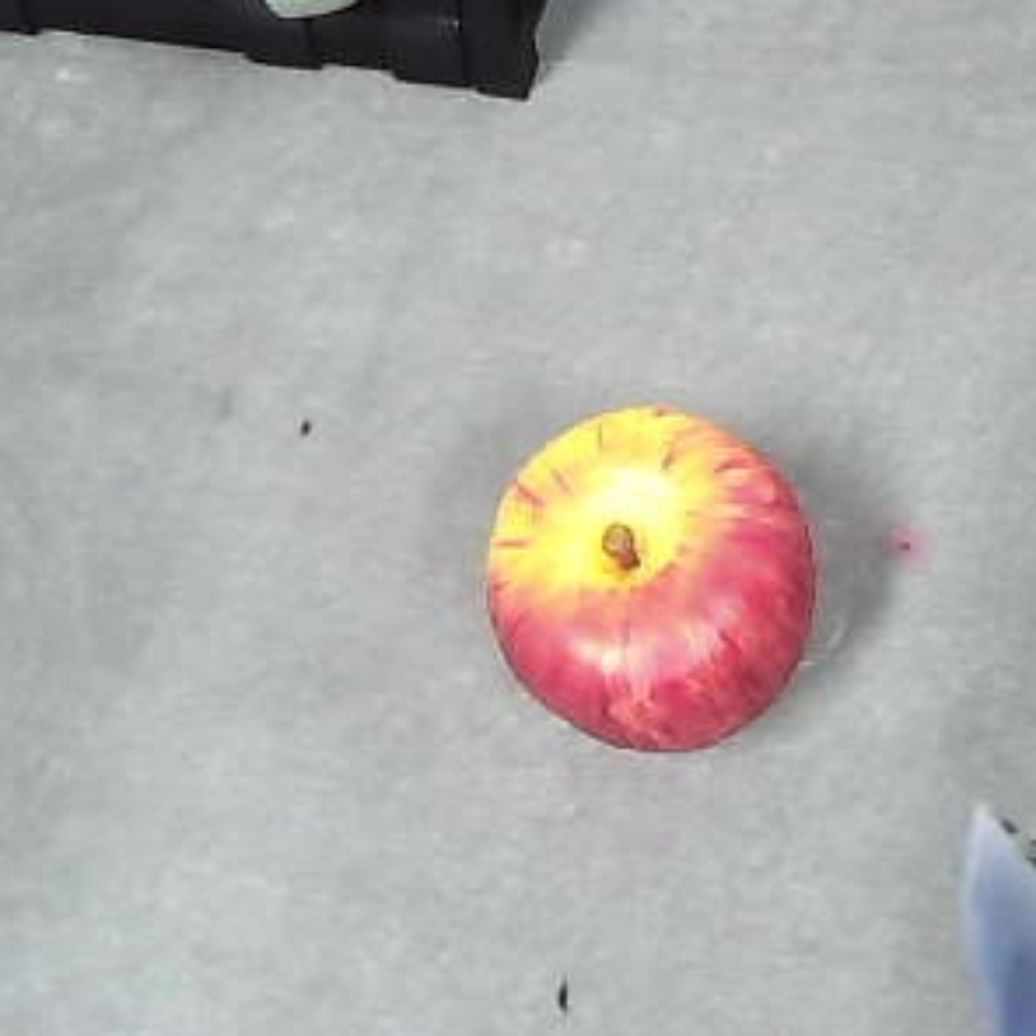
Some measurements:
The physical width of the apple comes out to 7.0cm.
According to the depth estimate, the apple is 32.8cm from the camera.
